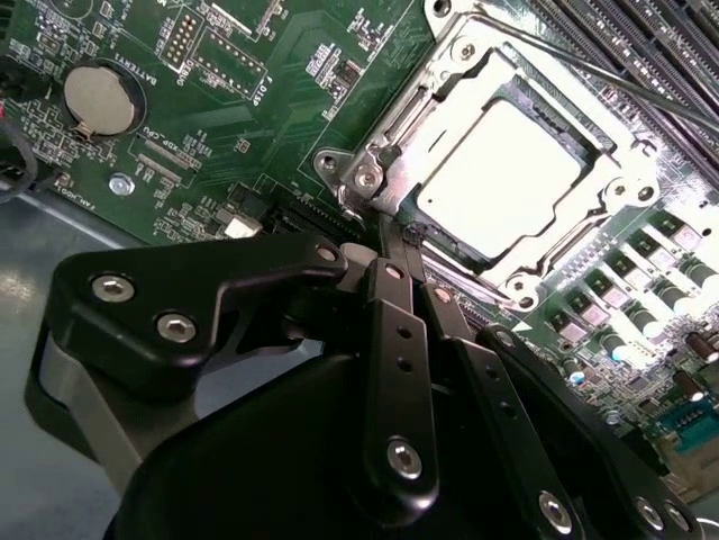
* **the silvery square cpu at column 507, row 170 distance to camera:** 14.0 cm.
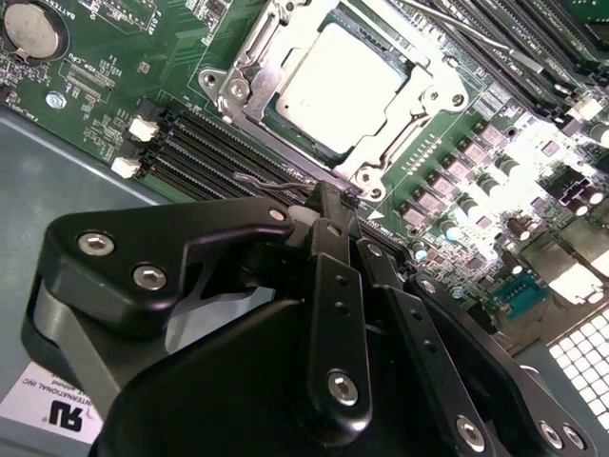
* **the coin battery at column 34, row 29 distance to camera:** 14.7 cm.
